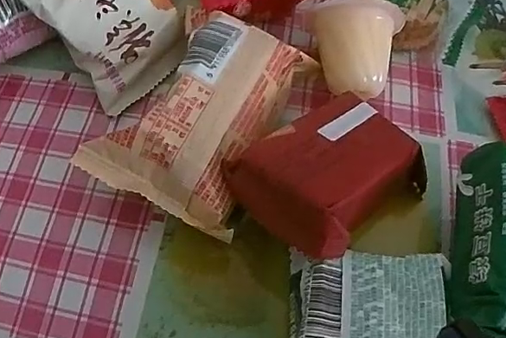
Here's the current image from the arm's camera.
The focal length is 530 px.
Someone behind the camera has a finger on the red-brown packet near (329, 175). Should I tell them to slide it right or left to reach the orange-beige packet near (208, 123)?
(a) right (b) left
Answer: b
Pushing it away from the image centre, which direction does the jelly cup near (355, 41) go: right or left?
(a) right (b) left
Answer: a
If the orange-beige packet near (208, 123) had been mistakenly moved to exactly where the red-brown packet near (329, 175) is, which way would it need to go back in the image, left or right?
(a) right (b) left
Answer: b
